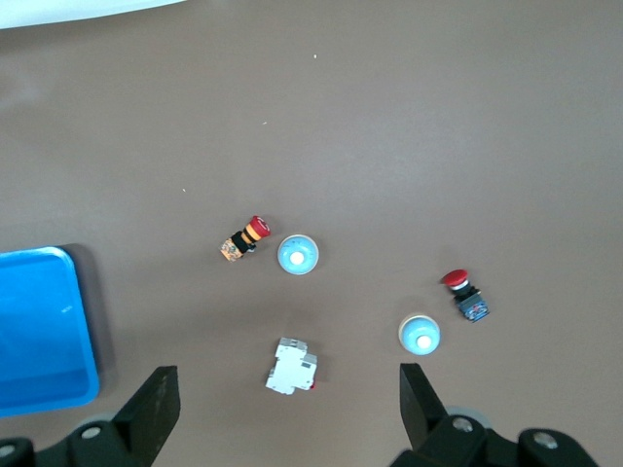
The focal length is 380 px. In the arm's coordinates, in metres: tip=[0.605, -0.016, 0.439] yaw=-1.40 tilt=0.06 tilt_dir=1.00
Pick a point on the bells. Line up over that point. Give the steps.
Bells: at (298, 256)
Where the gripper would land: (317, 253)
Error right in the image ≈ -0.028 m
Error up in the image ≈ -0.001 m
Image right, in the arm's axes = (cos(yaw), sin(yaw)) = (cos(-1.40), sin(-1.40)) = (0.170, -0.985)
Image up, in the arm's axes = (-sin(yaw), cos(yaw)) = (0.985, 0.170)
Move = error right · image right + error up · image up = -0.028 · (0.170, -0.985) + (-0.001) · (0.985, 0.170) = (-0.006, 0.027) m
New position = tip + move = (0.605, -0.016) + (-0.006, 0.027) = (0.599, 0.011) m
Length of the move = √((-0.006)² + 0.027²) = 0.028 m
Lined up before the move (within 0.02 m)? 0.028 ≥ 0.02, so no
